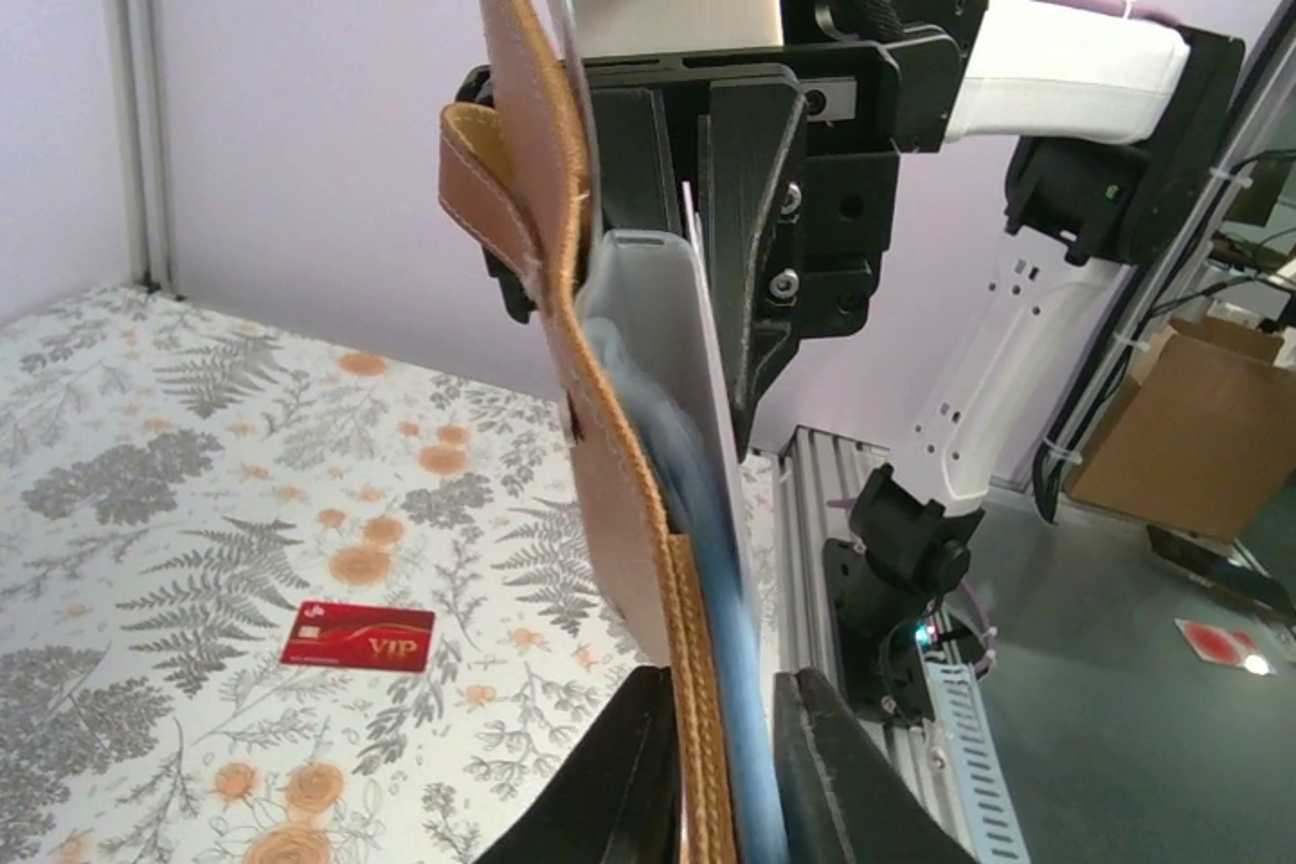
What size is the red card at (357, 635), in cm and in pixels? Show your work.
Actual size ≈ 8.4 cm
Edge pixels: (292, 631), (429, 641)
Size in pixels = √((429 - 292)² + (641 - 631)²) = 137 px
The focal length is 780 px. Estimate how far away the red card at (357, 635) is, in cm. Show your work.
Distance = focal length · actual size / size in pixels = 780 · 8.4 / 137 = 47.8 cm
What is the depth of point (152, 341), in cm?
71.0
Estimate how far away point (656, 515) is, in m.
0.085
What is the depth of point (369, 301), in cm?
85.0
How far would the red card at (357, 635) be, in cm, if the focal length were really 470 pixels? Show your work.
Distance = focal length · actual size / size in pixels = 470 · 8.4 / 137 = 28.8 cm
